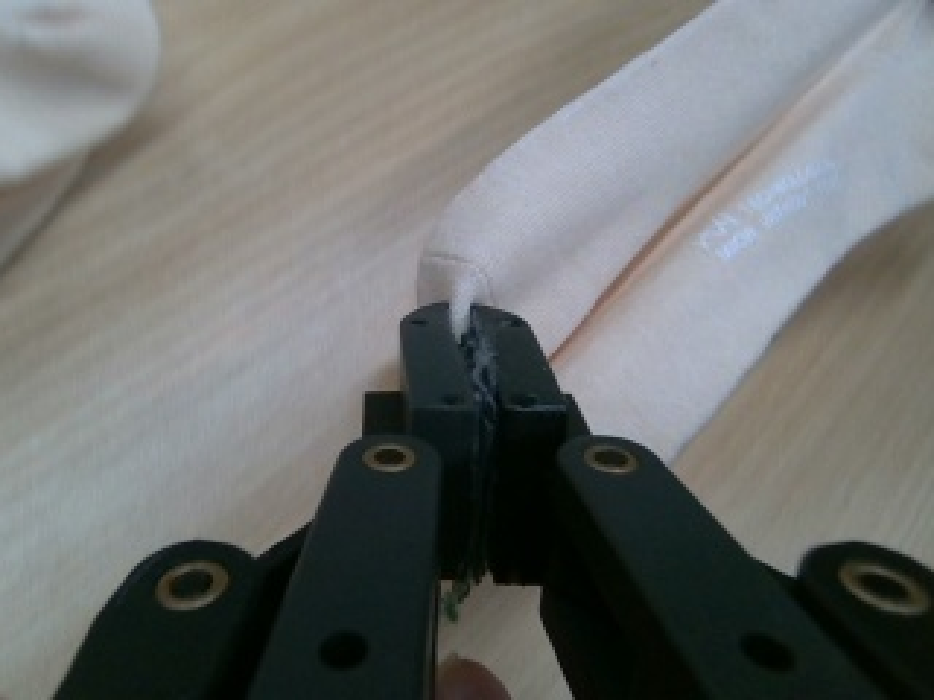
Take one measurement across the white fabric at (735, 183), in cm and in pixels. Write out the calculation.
Actual size ≈ 5.4 cm
Edges: (636, 63), (816, 281)
Apparent size = √((816 - 636)² + (281 - 63)²) = 283 px
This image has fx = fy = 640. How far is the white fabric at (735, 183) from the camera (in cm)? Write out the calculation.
Depth = focal length × actual size / apparent size = 640 × 5.4 / 283 = 12.2 cm
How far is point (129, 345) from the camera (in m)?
0.125
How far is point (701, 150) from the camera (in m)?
0.121
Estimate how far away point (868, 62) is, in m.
0.152
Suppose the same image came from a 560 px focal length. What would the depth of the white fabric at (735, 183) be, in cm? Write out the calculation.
Depth = focal length × actual size / apparent size = 560 × 5.4 / 283 = 10.7 cm
